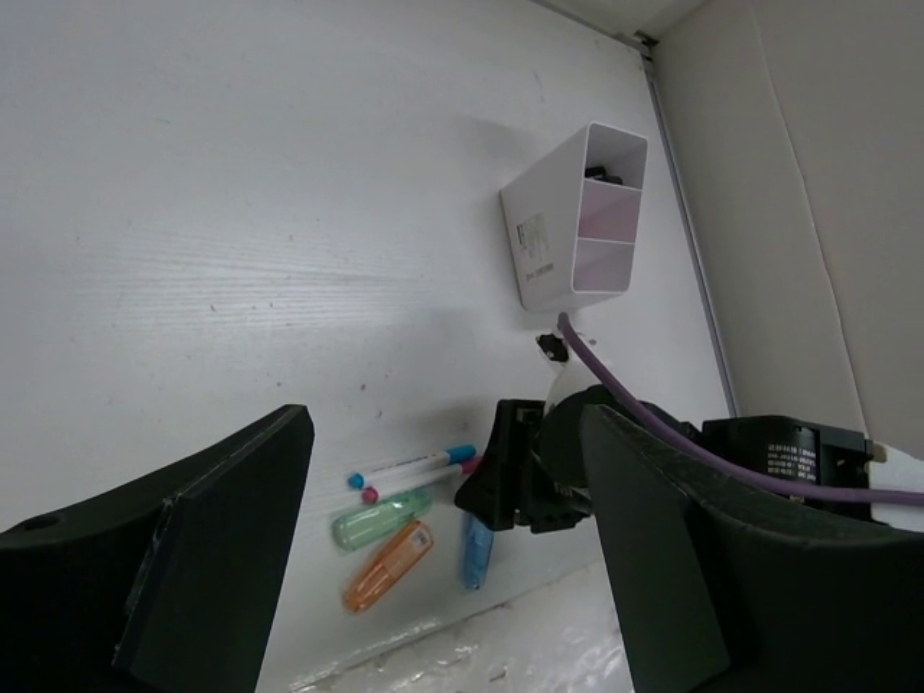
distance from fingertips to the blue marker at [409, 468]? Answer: 33.1 cm.
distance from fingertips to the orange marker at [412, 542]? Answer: 33.1 cm.
